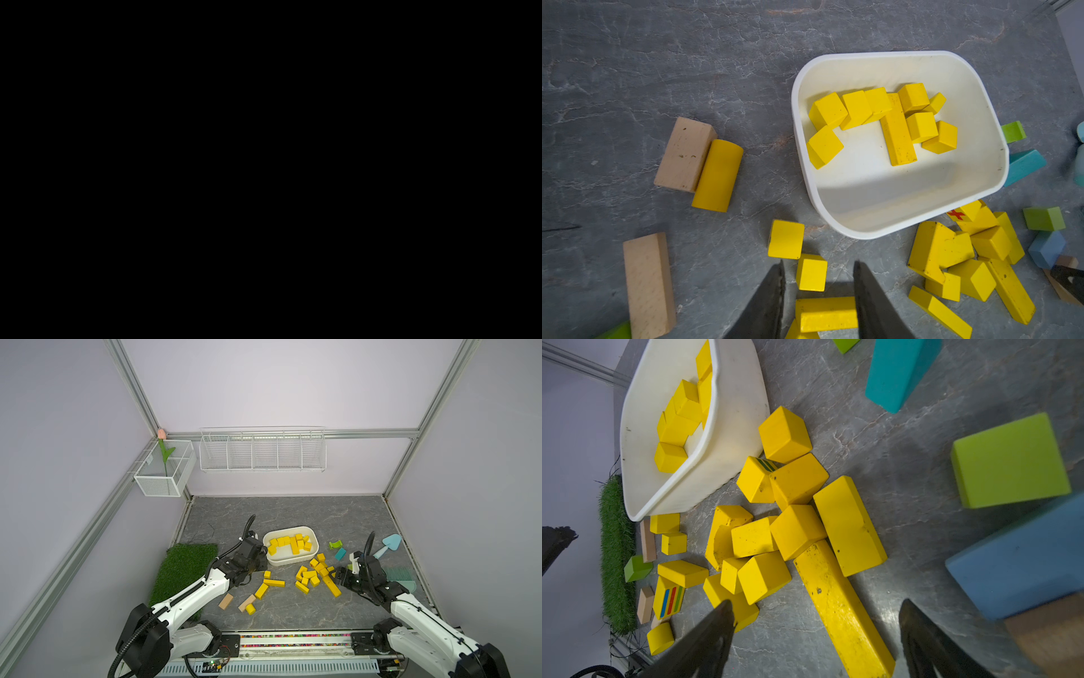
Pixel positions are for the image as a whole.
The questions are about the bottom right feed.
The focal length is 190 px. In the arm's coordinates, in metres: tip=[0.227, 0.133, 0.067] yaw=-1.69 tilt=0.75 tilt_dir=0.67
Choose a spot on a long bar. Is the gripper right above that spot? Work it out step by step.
Long bar: at (841, 614)
Where the gripper would land: (857, 579)
Offset right in the picture ≈ -0.006 m
Offset up in the picture ≈ -0.020 m
Picture right, in the arm's axes = (cos(yaw), sin(yaw)) = (cos(-1.69), sin(-1.69)) = (-0.119, -0.993)
Picture up, in the arm's axes = (-sin(yaw), cos(yaw)) = (0.993, -0.119)
Move = offset right × picture right + offset up × picture up = -0.006 × (-0.119, -0.993) + (-0.020) × (0.993, -0.119) = (-0.019, 0.008) m
New position = tip + move = (0.227, 0.133) + (-0.019, 0.008) = (0.208, 0.141) m
Length of the move = √((-0.019)² + 0.008²) = 0.021 m
Lined up (within 0.02 m)? 0.021 ≥ 0.02, so no
